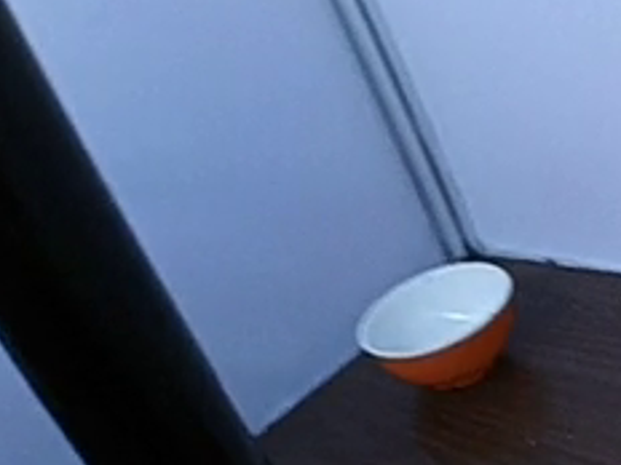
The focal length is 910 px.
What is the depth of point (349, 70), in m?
0.797
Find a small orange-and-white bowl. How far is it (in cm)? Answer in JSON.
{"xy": [461, 343], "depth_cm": 61.5}
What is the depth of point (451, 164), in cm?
83.0
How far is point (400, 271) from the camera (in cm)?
87.0
